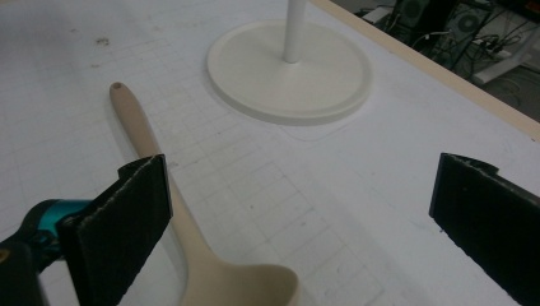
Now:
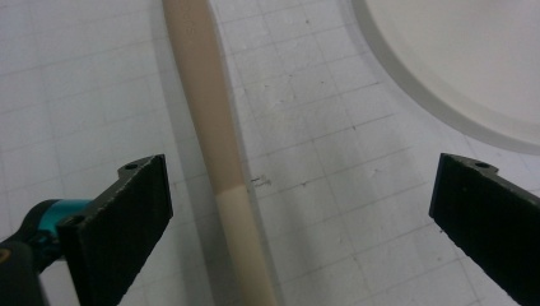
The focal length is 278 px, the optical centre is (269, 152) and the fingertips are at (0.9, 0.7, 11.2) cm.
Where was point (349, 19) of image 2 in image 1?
[210, 91]
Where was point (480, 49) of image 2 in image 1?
[275, 87]
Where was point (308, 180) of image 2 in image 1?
[198, 159]
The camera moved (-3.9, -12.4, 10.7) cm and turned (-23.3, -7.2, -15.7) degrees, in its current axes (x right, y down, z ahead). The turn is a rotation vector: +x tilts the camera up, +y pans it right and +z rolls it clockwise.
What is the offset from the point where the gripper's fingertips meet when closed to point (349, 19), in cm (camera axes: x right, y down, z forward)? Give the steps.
Same point in image 1: (210, 91)
Lens distortion: small
Without the rotation = (210, 91) rotated by (23.3, 7.2, 15.7) degrees = (277, -57)
Shift in y = -57 - 19 = -76 px
Pixels from centre = -57 - 152 = -209 px
Depth = (focal length * move down - pixels from centre * move ahead) / shift = (278 * (-12.4) - (-209) * 10.7) / (-76) = (-3447.2 - (-2236.3)) / (-76) = -1210.9 / (-76) = 15.9 cm
Right of the camera = (x - centre x) * depth / focal length = (349 - 269) * 15.9 / 278 = 4.6 cm
Down from the camera = (y - centre y) * depth / focal length = (19 - 152) * 15.9 / 278 = -7.6 cm
Offset = (right, down, depth) - fingertips = (4.6, -7.6, 15.9) - (0.9, 0.7, 11.2) = (3.7, -8.3, 4.7) cm
Would the fingertips close on that exact spot? no
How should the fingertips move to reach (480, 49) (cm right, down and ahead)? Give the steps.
Same point in image 1: (275, 87)
Lens distortion: small
Without the rotation = (275, 87) rotated by (23.3, 7.2, 15.7) degrees = (355, -43)
Shift in x = 355 - 480 = -125 px
Pixels from centre = 355 - 269 = 86 px
Depth = (focal length * move right - pixels from centre * move ahead) / shift = (278 * (-3.9) - 86 * 10.7) / (-125) = (-1084.2 - 920.2) / (-125) = -2004.4 / (-125) = 16.0 cm
Right of the camera ~ 12.3 cm
Down from the camera ~ -6.0 cm
Offset = (right, down, depth) - fingertips = (12.3, -6.0, 16.0) - (0.9, 0.7, 11.2) = (11.4, -6.7, 4.8) cm
Would the fingertips close on that exact spot? no
